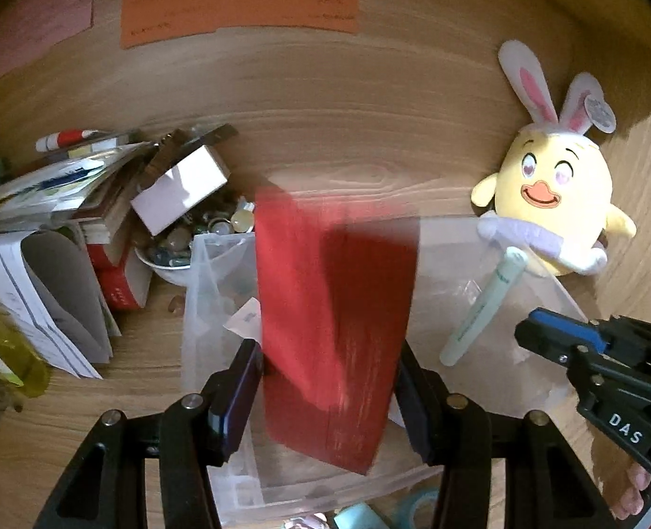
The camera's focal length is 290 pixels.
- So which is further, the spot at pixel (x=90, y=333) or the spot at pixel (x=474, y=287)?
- The spot at pixel (x=474, y=287).
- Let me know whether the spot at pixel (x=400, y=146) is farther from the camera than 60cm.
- Nope.
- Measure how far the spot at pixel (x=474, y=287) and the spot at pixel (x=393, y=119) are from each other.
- 19.0cm.
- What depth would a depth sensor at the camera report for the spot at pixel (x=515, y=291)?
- 21.9cm.
